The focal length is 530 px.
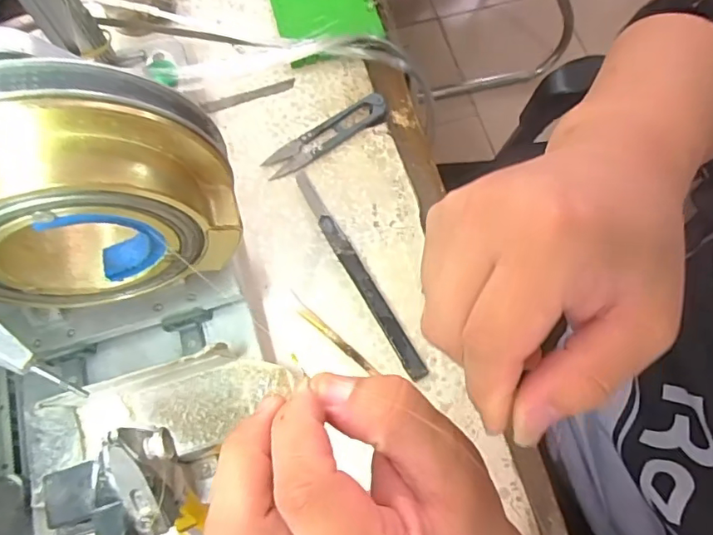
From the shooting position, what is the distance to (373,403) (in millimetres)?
178

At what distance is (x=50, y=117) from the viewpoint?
0.17 m

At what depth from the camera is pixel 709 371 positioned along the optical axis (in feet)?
0.88

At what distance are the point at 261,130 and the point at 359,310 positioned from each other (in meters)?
0.16

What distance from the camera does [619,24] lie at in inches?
52.55

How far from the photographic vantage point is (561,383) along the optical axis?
178 millimetres

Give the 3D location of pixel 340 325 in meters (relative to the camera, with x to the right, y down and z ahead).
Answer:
(-0.011, 0.038, 0.342)

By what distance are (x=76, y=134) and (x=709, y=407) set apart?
0.998 ft

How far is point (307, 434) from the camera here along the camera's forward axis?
0.547 feet

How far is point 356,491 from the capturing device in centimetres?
16.1

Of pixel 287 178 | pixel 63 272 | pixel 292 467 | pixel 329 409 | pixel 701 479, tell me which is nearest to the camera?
pixel 292 467

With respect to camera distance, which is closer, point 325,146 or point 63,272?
point 63,272

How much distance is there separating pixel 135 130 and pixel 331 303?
0.19 metres

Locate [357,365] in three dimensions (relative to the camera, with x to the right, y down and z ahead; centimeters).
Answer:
(0.1, 6.2, 33.0)

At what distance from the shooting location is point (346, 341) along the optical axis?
33.8 cm

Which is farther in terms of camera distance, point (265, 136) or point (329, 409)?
point (265, 136)

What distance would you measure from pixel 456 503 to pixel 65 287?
0.599ft

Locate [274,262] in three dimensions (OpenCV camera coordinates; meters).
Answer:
(-0.056, -0.004, 0.361)

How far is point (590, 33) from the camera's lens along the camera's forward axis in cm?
134.1

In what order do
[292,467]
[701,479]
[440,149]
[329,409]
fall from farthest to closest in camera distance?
[440,149] → [701,479] → [329,409] → [292,467]

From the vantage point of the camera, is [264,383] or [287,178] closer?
[264,383]

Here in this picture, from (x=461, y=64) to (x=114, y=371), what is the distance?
115.6 cm

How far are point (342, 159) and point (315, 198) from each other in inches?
1.51
